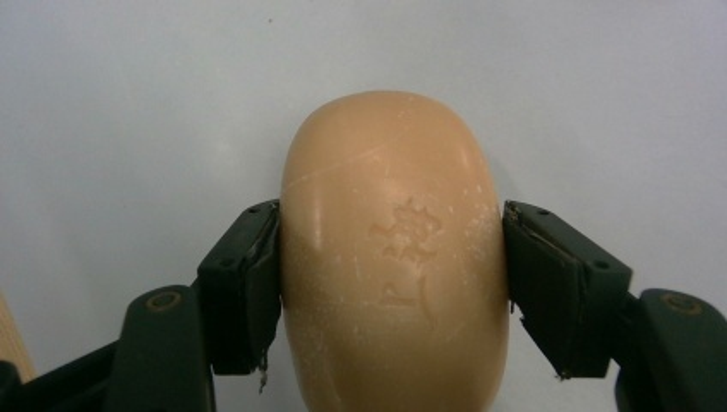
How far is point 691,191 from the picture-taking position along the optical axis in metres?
0.15

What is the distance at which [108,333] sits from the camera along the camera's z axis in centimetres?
12.8

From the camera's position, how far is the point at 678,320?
2.36 inches

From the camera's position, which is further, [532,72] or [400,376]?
[532,72]

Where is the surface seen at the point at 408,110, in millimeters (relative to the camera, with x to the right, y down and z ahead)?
(11, -23, 91)

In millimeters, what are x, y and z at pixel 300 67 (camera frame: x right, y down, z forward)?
(-25, -56, 150)

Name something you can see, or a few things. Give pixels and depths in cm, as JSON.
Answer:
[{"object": "peach-coloured soap bar", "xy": [395, 258], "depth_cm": 7.7}]

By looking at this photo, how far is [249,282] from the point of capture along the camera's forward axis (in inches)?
2.74

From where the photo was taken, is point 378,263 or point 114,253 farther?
point 114,253

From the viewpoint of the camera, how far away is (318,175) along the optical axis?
0.08 meters

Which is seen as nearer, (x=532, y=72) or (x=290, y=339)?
(x=290, y=339)

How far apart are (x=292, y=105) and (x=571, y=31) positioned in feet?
0.41

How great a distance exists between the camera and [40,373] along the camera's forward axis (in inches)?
4.87

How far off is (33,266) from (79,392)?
0.10 metres

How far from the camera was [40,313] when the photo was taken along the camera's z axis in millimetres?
127

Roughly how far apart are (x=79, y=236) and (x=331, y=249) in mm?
109

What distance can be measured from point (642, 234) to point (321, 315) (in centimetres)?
13.8

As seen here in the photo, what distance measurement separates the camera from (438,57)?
0.15m
